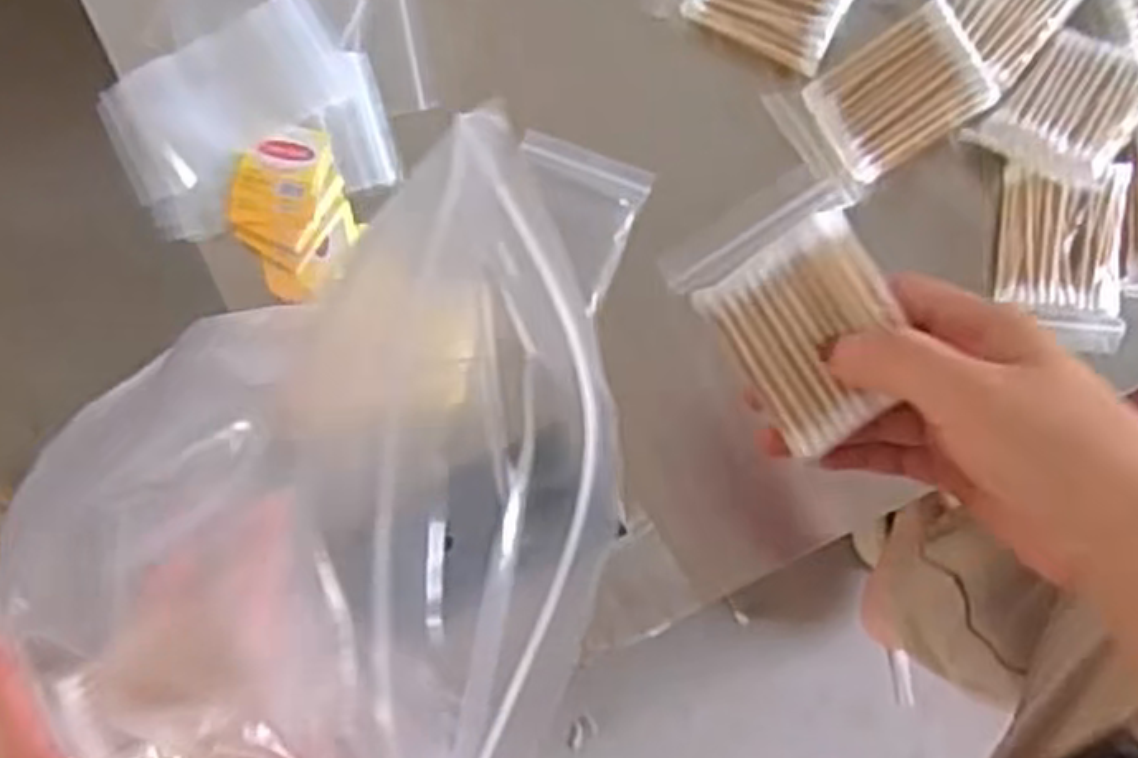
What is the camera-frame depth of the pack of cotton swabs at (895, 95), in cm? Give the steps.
Edge pixels: (797, 153), (974, 47)
Actual span across the view ≈ 9.6 cm
Span in the image = √((974 − 797)² + (153 − 47)²) = 206 px
Focal length ≈ 1180 px
Depth = focal length × actual span ÷ span in the image = 1180 × 9.6 ÷ 206 = 55.0 cm
